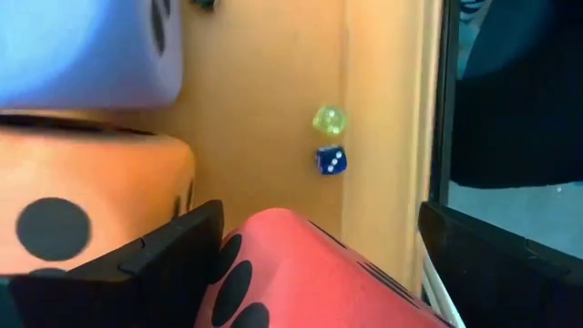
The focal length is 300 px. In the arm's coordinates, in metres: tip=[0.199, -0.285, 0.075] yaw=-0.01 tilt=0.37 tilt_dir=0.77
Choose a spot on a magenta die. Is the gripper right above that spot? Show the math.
Magenta die: at (310, 272)
Where the gripper would land: (320, 217)
Gap right in the image ≈ -0.019 m
Gap up in the image ≈ 0.002 m
Image right, in the arm's axes = (cos(yaw), sin(yaw)) = (cos(-0.01), sin(-0.01)) = (1.000, -0.010)
Image up, in the arm's axes = (-sin(yaw), cos(yaw)) = (0.010, 1.000)
Move = gap right · image right + gap up · image up = -0.019 · (1.000, -0.010) + 0.002 · (0.010, 1.000) = (-0.019, 0.002) m
Target = tip + move = (0.199, -0.285) + (-0.019, 0.002) = (0.180, -0.283) m
Length of the move = √((-0.019)² + 0.002²) = 0.019 m
Lined up (within 0.02 m)? 0.019 < 0.02, so yes
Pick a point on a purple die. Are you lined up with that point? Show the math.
Purple die: at (86, 50)
Where the gripper would land: (320, 217)
Gap right in the image ≈ -0.068 m
Gap up in the image ≈ 0.051 m
Image right, in the arm's axes = (cos(yaw), sin(yaw)) = (cos(-0.01), sin(-0.01)) = (1.000, -0.010)
Image up, in the arm's axes = (-sin(yaw), cos(yaw)) = (0.010, 1.000)
Move = gap right · image right + gap up · image up = -0.068 · (1.000, -0.010) + 0.051 · (0.010, 1.000) = (-0.067, 0.052) m
Target = tip + move = (0.199, -0.285) + (-0.067, 0.052) = (0.132, -0.233) m
Length of the move = √((-0.067)² + 0.052²) = 0.085 m
Lined up (within 0.02 m)? 0.085 ≥ 0.02, so no
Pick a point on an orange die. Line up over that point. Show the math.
Orange die: at (86, 197)
Where the gripper would land: (320, 217)
Gap right in the image ≈ -0.068 m
Gap up in the image ≈ 0.015 m
Image right, in the arm's axes = (cos(yaw), sin(yaw)) = (cos(-0.01), sin(-0.01)) = (1.000, -0.010)
Image up, in the arm's axes = (-sin(yaw), cos(yaw)) = (0.010, 1.000)
Move = gap right · image right + gap up · image up = -0.068 · (1.000, -0.010) + 0.015 · (0.010, 1.000) = (-0.068, 0.016) m
Target = tip + move = (0.199, -0.285) + (-0.068, 0.016) = (0.131, -0.269) m
Length of the move = √((-0.068)² + 0.016²) = 0.070 m
Lined up to begin with (within 0.02 m)? 0.070 ≥ 0.02, so no
